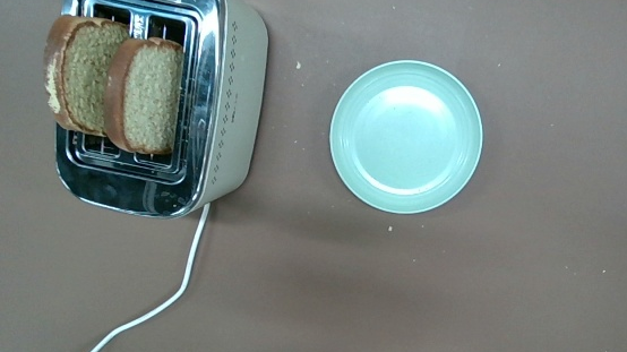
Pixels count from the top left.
the mint-green plate measured width: 19.7 cm
distance camera to the mint-green plate: 58.7 cm
